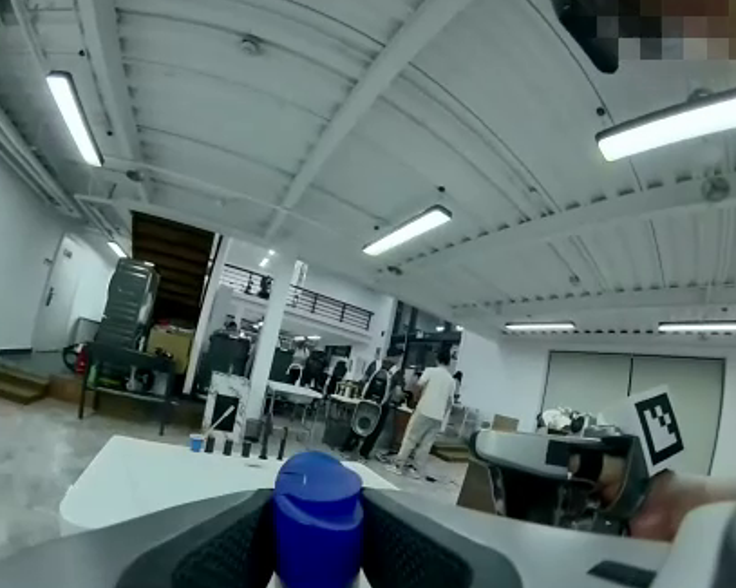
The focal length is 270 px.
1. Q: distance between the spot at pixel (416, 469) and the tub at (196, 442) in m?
about 3.19 m
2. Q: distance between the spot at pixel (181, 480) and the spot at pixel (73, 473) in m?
about 1.33 m
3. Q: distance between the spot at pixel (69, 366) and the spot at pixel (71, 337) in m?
about 2.14 m
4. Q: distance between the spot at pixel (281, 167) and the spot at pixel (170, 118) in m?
about 1.11 m
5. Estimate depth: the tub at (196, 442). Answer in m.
about 1.05 m
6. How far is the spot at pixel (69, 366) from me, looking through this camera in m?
about 2.33 m
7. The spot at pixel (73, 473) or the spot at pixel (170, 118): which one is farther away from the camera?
the spot at pixel (170, 118)
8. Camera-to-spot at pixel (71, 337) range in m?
about 3.51 m
